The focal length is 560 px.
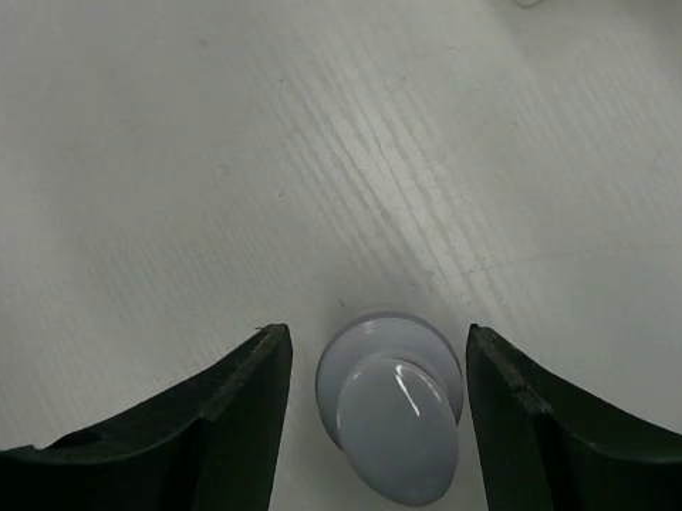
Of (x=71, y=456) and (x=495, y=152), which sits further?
(x=495, y=152)

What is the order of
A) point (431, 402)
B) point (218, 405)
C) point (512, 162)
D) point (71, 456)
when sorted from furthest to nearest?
point (512, 162)
point (431, 402)
point (218, 405)
point (71, 456)

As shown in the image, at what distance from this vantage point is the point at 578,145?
181 millimetres

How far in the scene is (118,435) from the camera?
78 millimetres

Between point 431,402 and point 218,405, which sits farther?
point 431,402

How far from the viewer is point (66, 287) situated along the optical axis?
19.3cm

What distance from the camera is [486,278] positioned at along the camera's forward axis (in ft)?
0.59

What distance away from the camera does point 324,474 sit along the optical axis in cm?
18.2

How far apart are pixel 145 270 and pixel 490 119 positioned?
12.6 cm

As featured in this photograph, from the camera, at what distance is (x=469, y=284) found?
18.2 cm

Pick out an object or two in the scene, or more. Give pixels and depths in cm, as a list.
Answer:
- grey capped bottle (394, 410): 12.6 cm

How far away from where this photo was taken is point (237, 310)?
18.7cm

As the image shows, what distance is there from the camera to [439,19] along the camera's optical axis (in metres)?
0.19

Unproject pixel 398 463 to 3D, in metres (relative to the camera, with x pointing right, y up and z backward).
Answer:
(0.013, -0.047, -0.124)

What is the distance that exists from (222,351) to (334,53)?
10.7cm

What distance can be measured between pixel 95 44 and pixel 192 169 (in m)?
0.06

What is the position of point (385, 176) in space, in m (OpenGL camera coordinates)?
(0.015, 0.026, -0.186)

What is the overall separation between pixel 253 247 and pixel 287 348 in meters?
0.05
